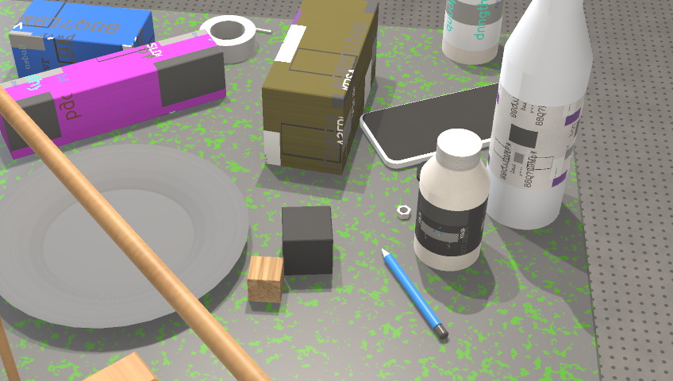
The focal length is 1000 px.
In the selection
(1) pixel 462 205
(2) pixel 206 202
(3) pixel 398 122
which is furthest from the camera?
(3) pixel 398 122

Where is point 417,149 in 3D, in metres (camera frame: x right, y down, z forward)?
(0.066, -0.033, 0.808)

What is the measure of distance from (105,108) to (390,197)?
0.799ft

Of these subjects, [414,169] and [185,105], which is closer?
[414,169]

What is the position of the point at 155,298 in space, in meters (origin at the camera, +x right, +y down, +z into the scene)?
(-0.123, 0.073, 0.680)

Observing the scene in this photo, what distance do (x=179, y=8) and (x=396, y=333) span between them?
2174mm

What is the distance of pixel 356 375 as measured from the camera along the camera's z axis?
0.65 metres

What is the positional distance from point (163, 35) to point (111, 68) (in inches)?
5.25

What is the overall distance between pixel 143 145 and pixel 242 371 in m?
0.57

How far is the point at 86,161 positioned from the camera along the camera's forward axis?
0.78 meters

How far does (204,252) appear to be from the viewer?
716 mm

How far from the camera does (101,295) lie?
689 millimetres

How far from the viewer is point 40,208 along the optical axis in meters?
0.75

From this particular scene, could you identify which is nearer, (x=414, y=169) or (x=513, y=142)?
(x=513, y=142)

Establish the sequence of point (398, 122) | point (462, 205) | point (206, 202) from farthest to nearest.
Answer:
1. point (398, 122)
2. point (206, 202)
3. point (462, 205)

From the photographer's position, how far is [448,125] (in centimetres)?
83.1

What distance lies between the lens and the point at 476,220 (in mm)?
692

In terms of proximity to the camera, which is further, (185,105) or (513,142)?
(185,105)

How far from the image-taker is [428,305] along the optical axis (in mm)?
685

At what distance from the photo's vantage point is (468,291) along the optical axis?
0.70 m

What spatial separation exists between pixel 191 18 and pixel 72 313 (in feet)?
1.28

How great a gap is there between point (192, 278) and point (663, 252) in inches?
61.19

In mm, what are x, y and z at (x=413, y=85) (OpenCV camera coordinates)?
(68, -93, 887)
